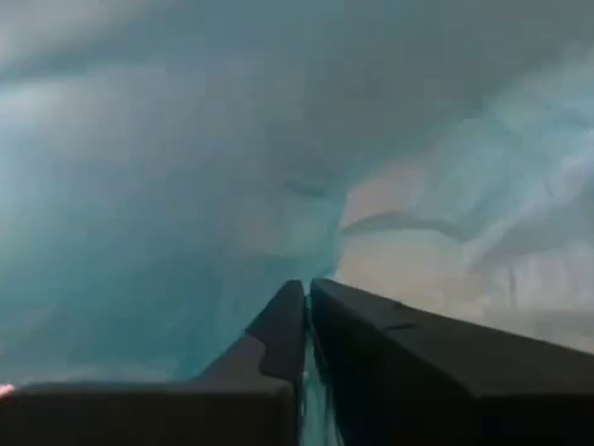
**Question:** Can you tell if the spot at pixel x=236, y=368 is more than 33mm away from the camera? Answer yes or no.
**Answer:** Yes.

**Question:** Need depth of the spot at pixel x=279, y=317 from the camera.
**Answer:** 81mm.

**Question:** Can you tell me which is farther away, the spot at pixel x=402, y=351 or the spot at pixel x=140, y=410?
**Answer:** The spot at pixel x=402, y=351.

**Question:** Looking at this photo, is the spot at pixel x=241, y=406 or the spot at pixel x=280, y=299 farther from where the picture was taken?
**Answer:** The spot at pixel x=280, y=299.

**Question:** Less than 10mm between the lens and the spot at pixel x=56, y=410? Answer yes or no.
**Answer:** No.

**Question:** So how far is the spot at pixel x=241, y=406 from the spot at pixel x=279, y=317?
**Answer:** 46mm.

